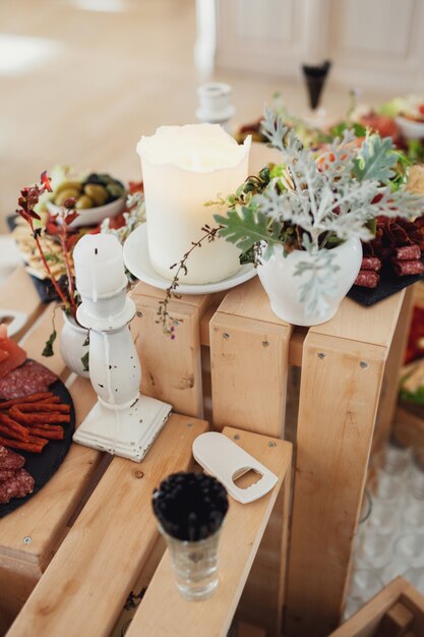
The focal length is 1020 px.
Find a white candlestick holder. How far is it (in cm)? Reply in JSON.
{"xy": [116, 382], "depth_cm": 95.2}
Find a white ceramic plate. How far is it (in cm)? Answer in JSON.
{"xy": [160, 282], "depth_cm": 93.8}
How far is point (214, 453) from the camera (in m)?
0.95
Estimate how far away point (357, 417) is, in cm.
92.9
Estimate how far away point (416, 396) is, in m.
1.43
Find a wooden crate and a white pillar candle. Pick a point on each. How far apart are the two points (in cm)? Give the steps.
Wooden crate: pixel (257, 400), depth ≈ 96.7 cm
White pillar candle: pixel (186, 195), depth ≈ 88.9 cm
Offset across the image ≈ 19.6 cm
Depth offset = 96.7 − 88.9 = 7.8 cm
Total distance = √(offset across the image² + depth offset²) = √(19.6² + 7.8²) = 21.1 cm
